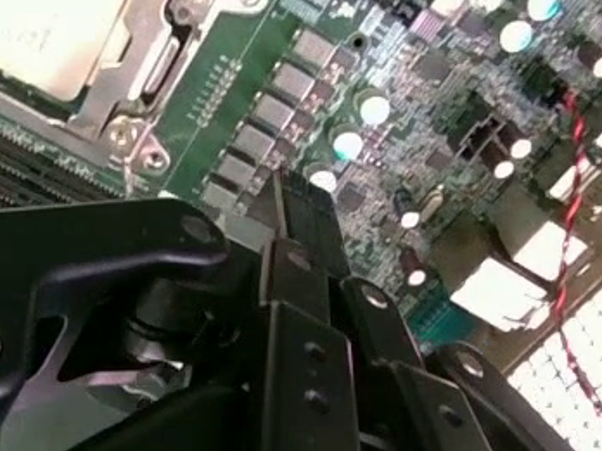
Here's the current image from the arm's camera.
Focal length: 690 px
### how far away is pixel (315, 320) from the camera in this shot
Maybe 103 mm.

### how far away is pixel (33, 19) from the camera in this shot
Maybe 175 mm.

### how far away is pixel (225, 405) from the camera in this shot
Maybe 84 mm.

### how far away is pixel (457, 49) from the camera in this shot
Maybe 195 mm.

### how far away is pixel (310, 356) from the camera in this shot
Maybe 94 mm.

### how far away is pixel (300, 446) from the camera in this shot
Maybe 75 mm.

